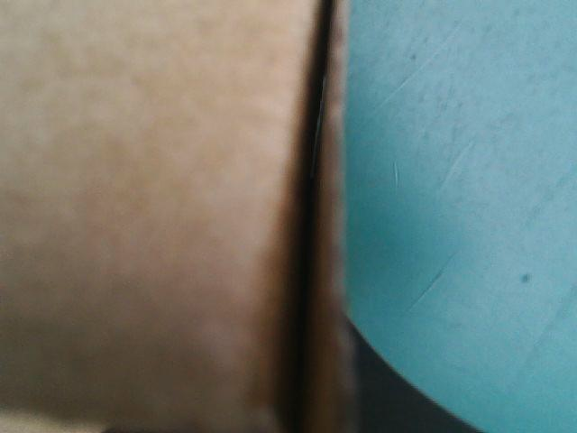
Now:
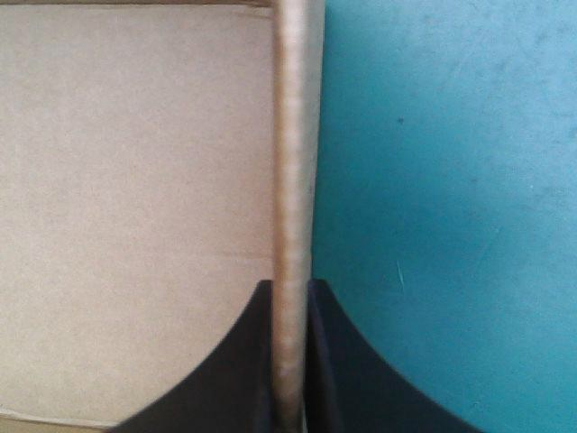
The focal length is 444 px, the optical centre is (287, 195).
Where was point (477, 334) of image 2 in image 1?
[447, 220]
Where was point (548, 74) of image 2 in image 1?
[520, 31]
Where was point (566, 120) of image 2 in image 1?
[529, 64]
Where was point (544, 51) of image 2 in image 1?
[520, 15]
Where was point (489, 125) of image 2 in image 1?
[477, 62]
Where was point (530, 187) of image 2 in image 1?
[499, 110]
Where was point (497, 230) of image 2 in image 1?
[472, 140]
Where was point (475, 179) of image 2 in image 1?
[462, 101]
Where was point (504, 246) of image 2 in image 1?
[476, 153]
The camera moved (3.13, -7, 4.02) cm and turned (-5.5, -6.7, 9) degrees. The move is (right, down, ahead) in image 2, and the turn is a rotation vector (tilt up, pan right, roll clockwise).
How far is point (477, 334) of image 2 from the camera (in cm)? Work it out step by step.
In image 1: (447, 220)
Lens distortion: small
Corrected for the turn = (447, 220) rotated by (5.5, 6.7, -9) degrees = (507, 147)
Shift in y = 147 - 334 = -187 px
Pixels from centre = 147 - 195 = -48 px
Depth = (focal length * move down - pixels from centre * move ahead) / shift = (444 * (-7) - (-48) * 4.02) / (-187) = (-3108 - (-192.96)) / (-187) = -2915.04 / (-187) = 15.6 cm
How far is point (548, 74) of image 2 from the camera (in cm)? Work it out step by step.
In image 1: (520, 31)
Lens distortion: small
Corrected for the turn = (520, 31) rotated by (5.5, 6.7, -9) degrees = (568, -77)
Shift in y = -77 - 74 = -151 px
Pixels from centre = -77 - 195 = -272 px
Depth = (focal length * move down - pixels from centre * move ahead) / shift = (444 * (-7) - (-272) * 4.02) / (-151) = (-3108 - (-1093.44)) / (-151) = -2014.56 / (-151) = 13.3 cm
